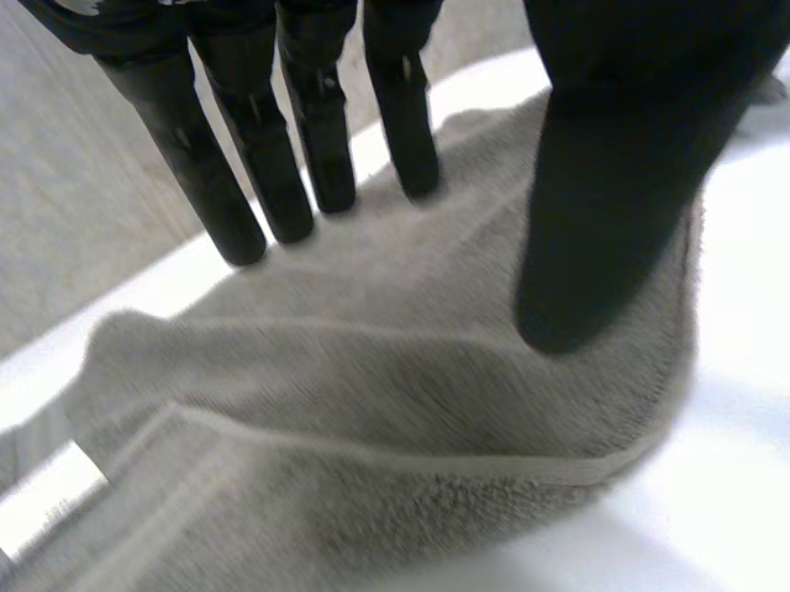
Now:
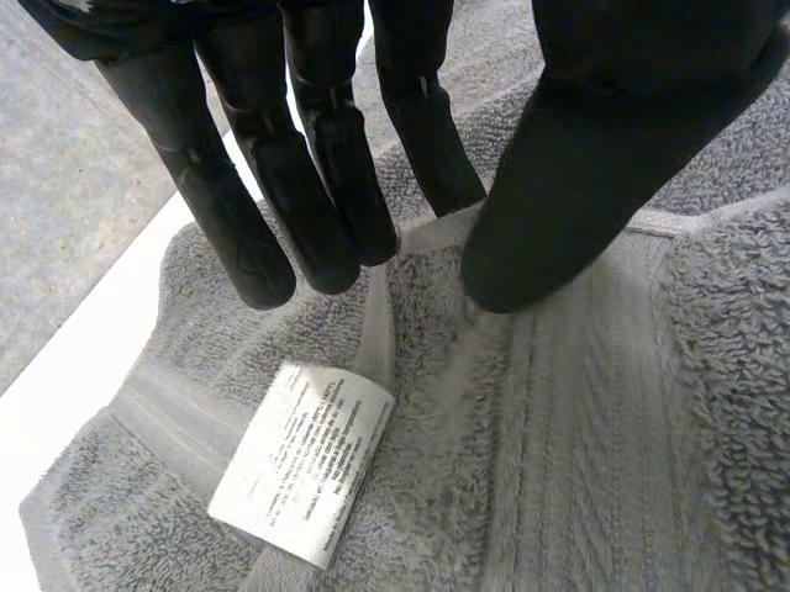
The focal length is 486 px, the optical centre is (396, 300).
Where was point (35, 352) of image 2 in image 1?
[13, 350]
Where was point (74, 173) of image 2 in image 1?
[94, 222]
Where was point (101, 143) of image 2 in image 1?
[123, 204]
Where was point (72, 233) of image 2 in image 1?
[76, 266]
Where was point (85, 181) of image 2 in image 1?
[100, 230]
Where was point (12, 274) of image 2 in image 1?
[19, 287]
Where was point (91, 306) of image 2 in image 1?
[69, 327]
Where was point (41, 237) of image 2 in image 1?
[51, 264]
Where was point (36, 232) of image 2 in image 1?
[48, 259]
